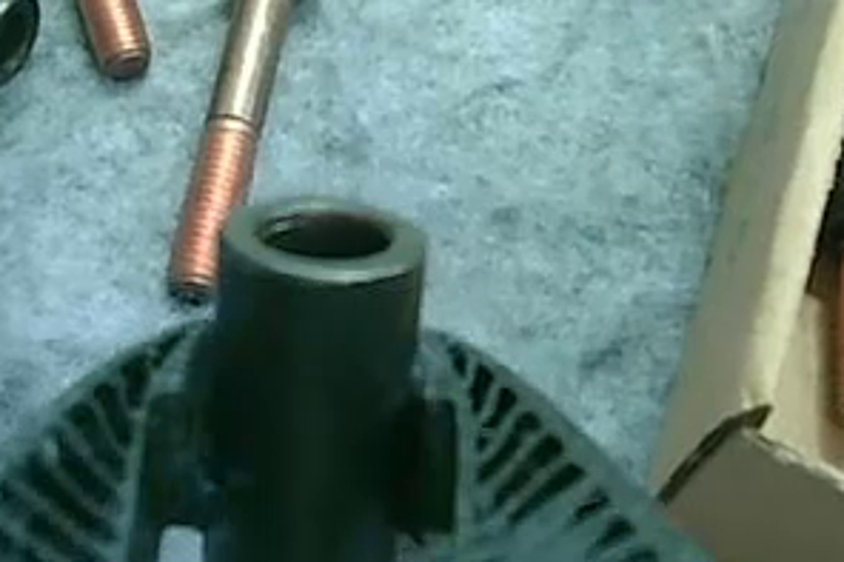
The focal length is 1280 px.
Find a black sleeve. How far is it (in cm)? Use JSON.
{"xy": [323, 286], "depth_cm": 11.1}
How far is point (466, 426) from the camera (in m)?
0.111
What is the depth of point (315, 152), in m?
0.219
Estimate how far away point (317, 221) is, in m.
0.124
